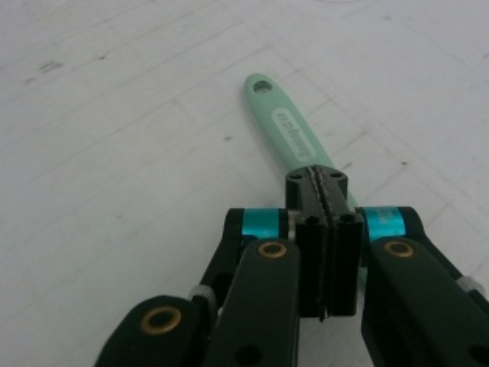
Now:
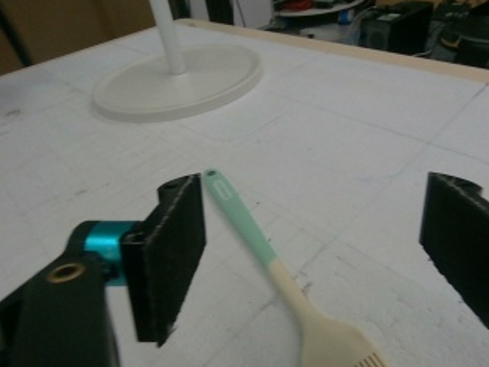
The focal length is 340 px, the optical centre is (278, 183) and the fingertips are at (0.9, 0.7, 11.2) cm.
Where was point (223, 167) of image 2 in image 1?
[326, 64]
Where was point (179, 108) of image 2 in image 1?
out of view
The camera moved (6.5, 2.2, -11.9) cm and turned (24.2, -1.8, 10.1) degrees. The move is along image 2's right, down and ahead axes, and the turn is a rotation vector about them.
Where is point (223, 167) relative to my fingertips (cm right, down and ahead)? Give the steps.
Match in image 1: (326, 64)
Lens distortion: small
Corrected for the turn = (326, 64) rotated by (-24.2, 1.8, -10.1) degrees = (326, 204)
Disparity in x = 326 - 223 = 103 px
Pixels from centre = 326 - 278 = 48 px
Depth = (focal length * move right - pixels from centre * move ahead) / disparity = (340 * 6.5 - 48 * (-11.9)) / 103 = (2210 - (-571.2)) / 103 = 2781.2 / 103 = 27.0 cm
Right of the camera = (x - centre x) * depth / focal length = (223 - 278) * 27.0 / 340 = -4.4 cm
Down from the camera = (y - centre y) * depth / focal length = (167 - 183) * 27.0 / 340 = -1.3 cm
From the fingertips = (right, down, depth) - fingertips = (-4.4, -1.3, 27.0) - (0.9, 0.7, 11.2) = (-5.3, -2.0, 15.8) cm
If I closed now, would that point be between the fingertips? no
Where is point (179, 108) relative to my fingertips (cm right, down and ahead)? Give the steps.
Match in image 1: out of view, so can't triangulate
Depth by eye ≈ 33.9 cm
Right of the camera = (x - centre x) * depth / focal length = (179 - 278) * 33.9 / 340 = -9.9 cm
Down from the camera = (y - centre y) * depth / focal length = (108 - 183) * 33.9 / 340 = -7.5 cm
From the fingertips = (right, down, depth) - fingertips = (-9.9, -7.5, 33.9) - (0.9, 0.7, 11.2) = (-10.8, -8.2, 22.7) cm
If I closed now, would that point be between the fingertips? no
